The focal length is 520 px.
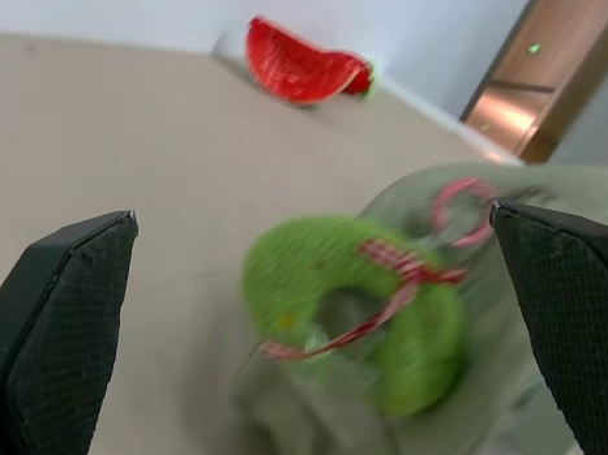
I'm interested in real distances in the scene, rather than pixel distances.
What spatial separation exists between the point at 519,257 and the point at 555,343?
0.057ft

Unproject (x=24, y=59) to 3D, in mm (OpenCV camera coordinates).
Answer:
(-262, -158, 455)

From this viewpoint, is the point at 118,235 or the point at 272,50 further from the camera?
the point at 272,50

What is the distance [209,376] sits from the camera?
0.850ft

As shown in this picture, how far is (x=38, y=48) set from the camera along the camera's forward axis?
48.5 centimetres

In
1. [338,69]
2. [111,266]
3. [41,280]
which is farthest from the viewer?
[338,69]

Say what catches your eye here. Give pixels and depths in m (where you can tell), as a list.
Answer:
- keychain [355, 314]: 0.171 m
- red-and-white cord [412, 274]

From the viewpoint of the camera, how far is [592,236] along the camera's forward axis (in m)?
0.080

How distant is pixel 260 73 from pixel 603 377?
1.954 feet

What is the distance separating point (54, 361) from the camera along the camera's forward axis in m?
0.066

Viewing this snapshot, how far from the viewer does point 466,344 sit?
0.170 metres

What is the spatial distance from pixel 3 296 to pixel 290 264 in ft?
0.345

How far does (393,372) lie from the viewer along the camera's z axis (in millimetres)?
166

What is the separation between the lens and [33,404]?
61mm

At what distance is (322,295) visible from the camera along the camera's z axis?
16.7cm

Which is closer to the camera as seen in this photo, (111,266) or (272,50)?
(111,266)

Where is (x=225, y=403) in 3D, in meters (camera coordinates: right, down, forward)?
(-0.038, 0.085, 0.250)

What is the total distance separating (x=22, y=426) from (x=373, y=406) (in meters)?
0.135
